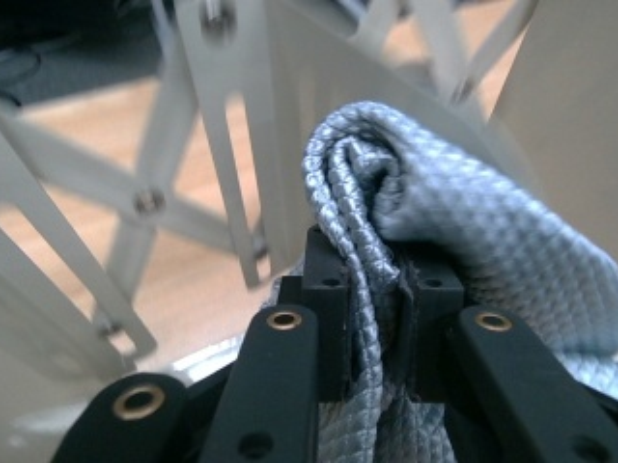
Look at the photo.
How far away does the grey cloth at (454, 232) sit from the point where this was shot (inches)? 3.3 in
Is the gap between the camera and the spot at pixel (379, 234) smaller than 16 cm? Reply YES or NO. YES
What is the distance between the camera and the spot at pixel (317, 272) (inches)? 3.2 in
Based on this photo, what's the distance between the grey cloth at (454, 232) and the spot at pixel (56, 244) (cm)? 11.2 cm
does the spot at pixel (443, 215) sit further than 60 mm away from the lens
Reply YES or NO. YES
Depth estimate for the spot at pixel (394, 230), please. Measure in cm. 8.9 cm
